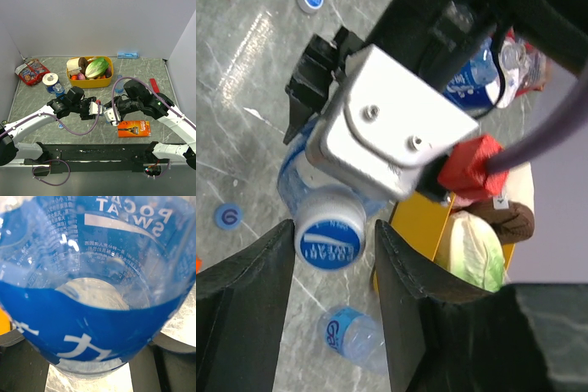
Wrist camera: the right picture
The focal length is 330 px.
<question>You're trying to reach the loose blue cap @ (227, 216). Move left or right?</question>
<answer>Left, judging by the image.</answer>
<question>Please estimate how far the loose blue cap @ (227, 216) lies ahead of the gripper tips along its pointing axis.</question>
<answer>14 centimetres.</answer>
